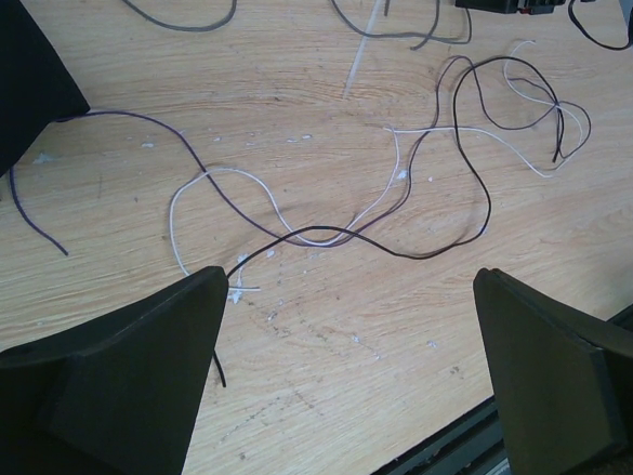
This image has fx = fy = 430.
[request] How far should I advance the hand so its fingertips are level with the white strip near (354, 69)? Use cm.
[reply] 30.6 cm
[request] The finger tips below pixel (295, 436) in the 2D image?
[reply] no
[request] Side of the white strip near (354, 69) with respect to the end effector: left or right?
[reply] right
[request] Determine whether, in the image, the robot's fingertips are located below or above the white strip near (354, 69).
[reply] below
